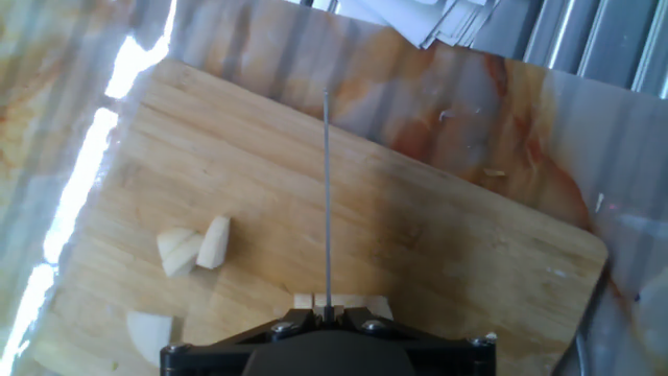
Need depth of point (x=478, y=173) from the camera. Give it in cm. Looks like 33.3 centimetres.
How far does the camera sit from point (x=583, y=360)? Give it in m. Its depth is about 0.317 metres.
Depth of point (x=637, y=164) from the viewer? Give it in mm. About 328 millimetres.
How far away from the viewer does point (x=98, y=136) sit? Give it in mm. Approximately 354 millimetres.
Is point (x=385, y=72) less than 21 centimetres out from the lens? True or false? False
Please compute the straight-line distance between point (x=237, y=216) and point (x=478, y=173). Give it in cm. 17.2 centimetres
